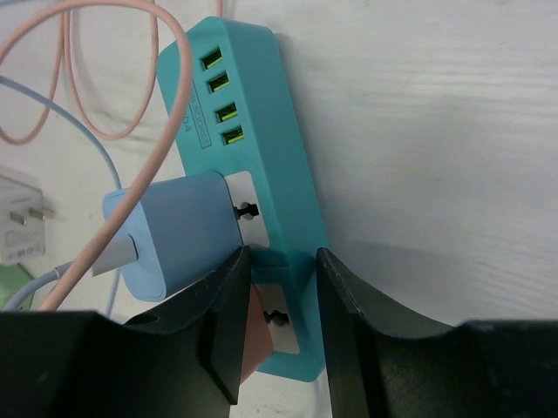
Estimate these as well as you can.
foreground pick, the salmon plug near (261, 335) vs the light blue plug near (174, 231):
The light blue plug
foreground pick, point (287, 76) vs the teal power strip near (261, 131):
The teal power strip near (261, 131)
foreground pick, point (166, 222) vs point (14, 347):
Point (14, 347)
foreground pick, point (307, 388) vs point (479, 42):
Point (479, 42)
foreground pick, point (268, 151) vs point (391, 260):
Point (268, 151)
